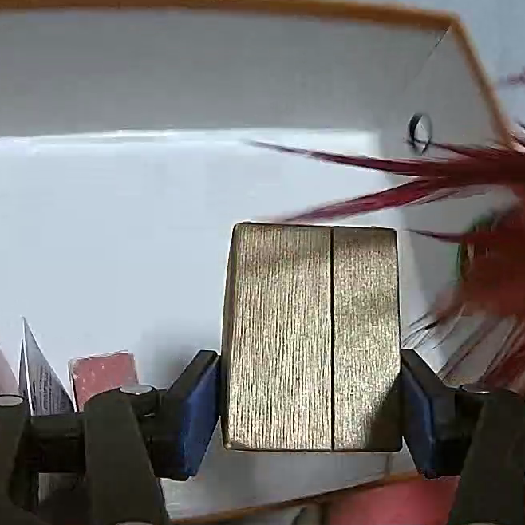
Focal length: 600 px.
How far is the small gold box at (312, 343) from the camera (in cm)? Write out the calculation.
Real span ≈ 5.2 cm
Edges: (312, 226), (312, 450)
Span in pixels = 450 − 226 = 224 px
Depth = focal length × real span / span in pixels = 600 × 5.2 / 224 = 13.9 cm
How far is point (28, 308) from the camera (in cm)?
27.0
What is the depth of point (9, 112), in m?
0.274
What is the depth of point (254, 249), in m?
0.140
